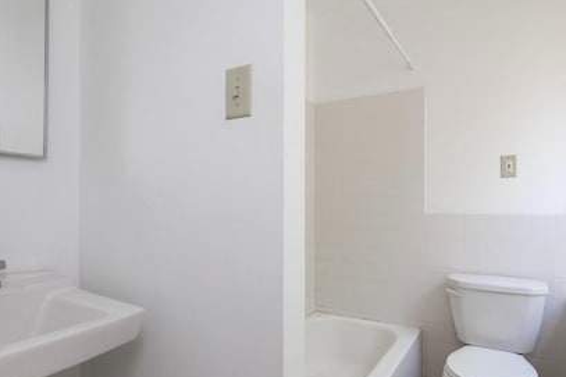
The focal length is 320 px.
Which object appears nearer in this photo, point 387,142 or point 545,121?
point 545,121

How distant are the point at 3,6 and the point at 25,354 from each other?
1.02 meters

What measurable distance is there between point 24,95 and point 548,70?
7.28 feet

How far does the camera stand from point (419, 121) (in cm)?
185

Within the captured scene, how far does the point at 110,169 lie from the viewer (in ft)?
3.56

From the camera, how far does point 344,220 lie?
2.07 meters

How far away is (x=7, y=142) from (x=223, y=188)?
0.74 meters

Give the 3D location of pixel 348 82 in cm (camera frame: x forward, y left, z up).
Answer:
(212, -45, 69)

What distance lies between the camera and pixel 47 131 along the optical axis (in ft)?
3.73

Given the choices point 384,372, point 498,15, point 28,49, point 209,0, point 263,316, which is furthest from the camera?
point 498,15

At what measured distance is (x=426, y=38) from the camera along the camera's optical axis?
186 cm

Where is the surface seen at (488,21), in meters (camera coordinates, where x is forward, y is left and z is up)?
(1.70, -1.14, 0.91)

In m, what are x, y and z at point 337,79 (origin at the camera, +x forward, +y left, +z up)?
(2.17, -0.38, 0.72)

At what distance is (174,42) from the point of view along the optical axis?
0.91 meters

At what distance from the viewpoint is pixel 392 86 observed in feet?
6.39

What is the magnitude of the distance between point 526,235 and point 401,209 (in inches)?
25.7

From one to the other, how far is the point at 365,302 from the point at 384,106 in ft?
4.10

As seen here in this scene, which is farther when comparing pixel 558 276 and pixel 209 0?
pixel 558 276

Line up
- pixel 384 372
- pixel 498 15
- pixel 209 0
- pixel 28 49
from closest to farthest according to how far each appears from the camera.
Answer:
pixel 209 0
pixel 28 49
pixel 384 372
pixel 498 15

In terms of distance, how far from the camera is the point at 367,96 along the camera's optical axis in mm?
2039

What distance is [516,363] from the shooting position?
127cm

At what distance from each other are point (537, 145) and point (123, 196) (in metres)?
1.89

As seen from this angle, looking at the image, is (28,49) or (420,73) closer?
(28,49)
